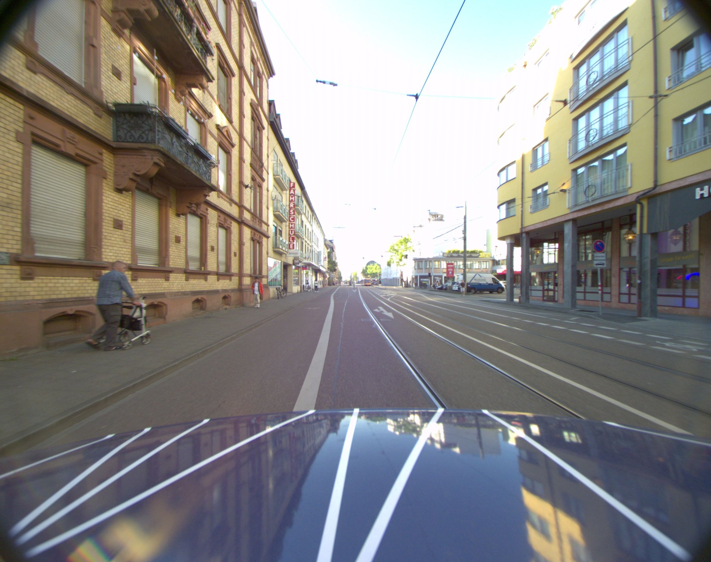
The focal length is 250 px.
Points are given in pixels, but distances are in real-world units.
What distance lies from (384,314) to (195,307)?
8.43m

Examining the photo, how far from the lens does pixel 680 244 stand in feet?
37.5

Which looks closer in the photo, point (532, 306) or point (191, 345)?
point (191, 345)

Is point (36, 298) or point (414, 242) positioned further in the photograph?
point (414, 242)

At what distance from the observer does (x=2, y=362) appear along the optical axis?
406 cm

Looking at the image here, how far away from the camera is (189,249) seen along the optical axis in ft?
30.9

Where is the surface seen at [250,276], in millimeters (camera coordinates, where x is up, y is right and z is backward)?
(441, -6173, -14441)

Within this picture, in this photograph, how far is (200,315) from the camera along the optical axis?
31.8ft

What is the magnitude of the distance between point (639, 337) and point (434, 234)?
5233 cm

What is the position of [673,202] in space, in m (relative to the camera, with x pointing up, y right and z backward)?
(3.06, 11.96, -9.44)

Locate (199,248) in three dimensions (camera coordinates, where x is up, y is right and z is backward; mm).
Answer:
(1398, -6278, -9944)

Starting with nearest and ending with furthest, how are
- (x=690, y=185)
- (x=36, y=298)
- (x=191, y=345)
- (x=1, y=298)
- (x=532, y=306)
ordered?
(x=1, y=298), (x=36, y=298), (x=191, y=345), (x=690, y=185), (x=532, y=306)

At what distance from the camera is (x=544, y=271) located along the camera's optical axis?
1913cm

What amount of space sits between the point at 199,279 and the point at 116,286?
5016 millimetres

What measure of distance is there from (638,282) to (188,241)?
60.0 ft

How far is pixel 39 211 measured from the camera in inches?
188

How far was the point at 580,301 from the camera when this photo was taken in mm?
16122

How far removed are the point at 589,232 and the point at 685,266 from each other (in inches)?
259

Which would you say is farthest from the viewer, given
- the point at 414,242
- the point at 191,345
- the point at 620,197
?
the point at 414,242

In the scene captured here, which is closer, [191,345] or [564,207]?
[191,345]

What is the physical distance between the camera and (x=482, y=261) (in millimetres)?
52679

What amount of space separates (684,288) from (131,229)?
70.1ft

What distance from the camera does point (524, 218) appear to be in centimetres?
1707
